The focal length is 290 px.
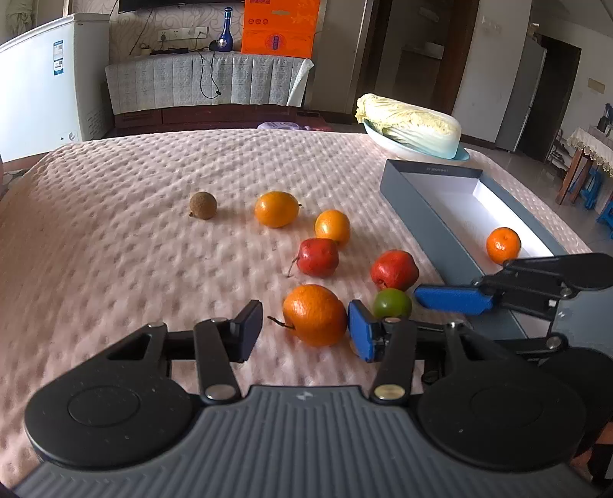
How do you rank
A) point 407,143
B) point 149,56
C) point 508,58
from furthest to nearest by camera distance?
point 508,58 > point 149,56 > point 407,143

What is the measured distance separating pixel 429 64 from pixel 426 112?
2.88 metres

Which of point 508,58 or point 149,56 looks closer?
point 149,56

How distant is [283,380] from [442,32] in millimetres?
4086

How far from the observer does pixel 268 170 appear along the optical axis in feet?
1.12

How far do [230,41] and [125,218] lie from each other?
5.780 feet

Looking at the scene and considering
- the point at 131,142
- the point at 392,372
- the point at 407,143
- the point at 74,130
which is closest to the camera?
the point at 392,372

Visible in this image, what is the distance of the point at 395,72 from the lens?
300.3 centimetres

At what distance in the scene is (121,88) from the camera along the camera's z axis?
1.23 meters

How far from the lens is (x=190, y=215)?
253 mm

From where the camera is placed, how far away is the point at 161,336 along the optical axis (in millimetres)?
84

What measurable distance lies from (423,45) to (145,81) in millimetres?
3122

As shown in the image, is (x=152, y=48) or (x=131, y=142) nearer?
(x=131, y=142)

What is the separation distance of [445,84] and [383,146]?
2513 mm

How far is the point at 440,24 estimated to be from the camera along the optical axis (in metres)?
2.55

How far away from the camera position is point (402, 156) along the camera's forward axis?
418 mm

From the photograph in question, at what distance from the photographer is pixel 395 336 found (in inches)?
3.47

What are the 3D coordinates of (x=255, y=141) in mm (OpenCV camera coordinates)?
(-75, -145, 400)

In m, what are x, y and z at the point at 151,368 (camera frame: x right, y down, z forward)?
(-0.041, 0.034, 0.063)

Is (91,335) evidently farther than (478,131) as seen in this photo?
No

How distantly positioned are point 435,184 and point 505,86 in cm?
302.0

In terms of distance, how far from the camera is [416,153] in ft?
1.28

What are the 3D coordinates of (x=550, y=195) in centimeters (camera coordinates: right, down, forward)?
(240.7, -44.3, 202.0)
